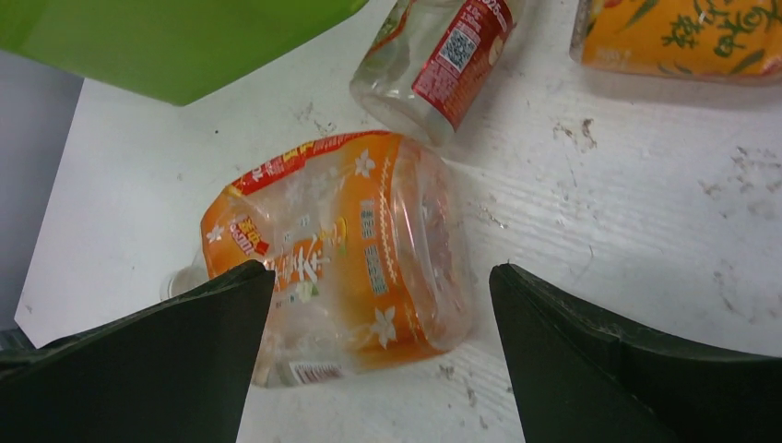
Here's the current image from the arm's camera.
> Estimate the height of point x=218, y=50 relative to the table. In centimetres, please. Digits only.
3.4
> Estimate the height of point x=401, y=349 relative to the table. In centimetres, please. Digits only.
5.8
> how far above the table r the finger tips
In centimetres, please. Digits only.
7.5
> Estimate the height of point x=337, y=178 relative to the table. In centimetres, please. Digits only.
6.3
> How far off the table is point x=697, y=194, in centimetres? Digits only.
0.0
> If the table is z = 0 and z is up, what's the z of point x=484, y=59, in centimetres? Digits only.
3.6
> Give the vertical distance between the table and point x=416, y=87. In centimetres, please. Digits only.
5.8
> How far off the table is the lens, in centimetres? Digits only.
20.5
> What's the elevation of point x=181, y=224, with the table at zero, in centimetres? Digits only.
0.0
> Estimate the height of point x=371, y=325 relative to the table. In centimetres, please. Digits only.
6.4
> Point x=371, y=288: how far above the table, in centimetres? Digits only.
6.6
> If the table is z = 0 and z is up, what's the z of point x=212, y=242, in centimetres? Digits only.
5.6
